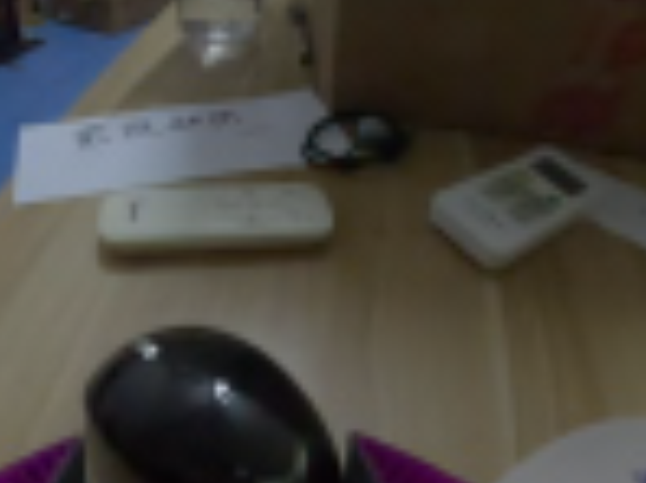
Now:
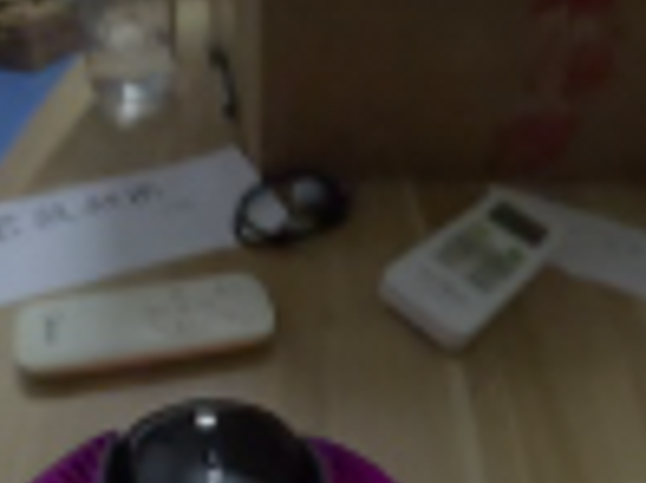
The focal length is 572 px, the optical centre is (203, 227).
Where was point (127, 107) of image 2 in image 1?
[212, 49]
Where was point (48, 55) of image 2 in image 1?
[128, 19]
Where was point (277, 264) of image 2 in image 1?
[339, 181]
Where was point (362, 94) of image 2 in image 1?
[426, 46]
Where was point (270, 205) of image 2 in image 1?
[337, 136]
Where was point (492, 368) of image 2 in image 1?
[525, 292]
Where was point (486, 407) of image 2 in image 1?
[516, 323]
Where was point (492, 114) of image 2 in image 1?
[543, 78]
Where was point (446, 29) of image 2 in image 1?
out of view
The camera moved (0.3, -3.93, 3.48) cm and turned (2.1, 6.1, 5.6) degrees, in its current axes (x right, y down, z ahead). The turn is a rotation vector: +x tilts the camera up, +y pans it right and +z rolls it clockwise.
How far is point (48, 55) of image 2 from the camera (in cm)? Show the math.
Match in image 1: (128, 19)
Lens distortion: too large to triangulate
Estimated depth: about 242.4 cm
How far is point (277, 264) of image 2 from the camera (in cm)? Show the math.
Match in image 1: (339, 181)
Lens distortion: small
Without the rotation = (339, 181) rotated by (-2.1, -6.1, -5.6) degrees = (272, 193)
Shift in y = 193 - 264 = -71 px
Pixels from centre = 193 - 227 = -34 px
Depth = (focal length * move down - pixels from centre * move ahead) / shift = (572 * (-3.93) - (-34) * 3.48) / (-71) = (-2247.96 - (-118.32)) / (-71) = -2129.64 / (-71) = 30.0 cm
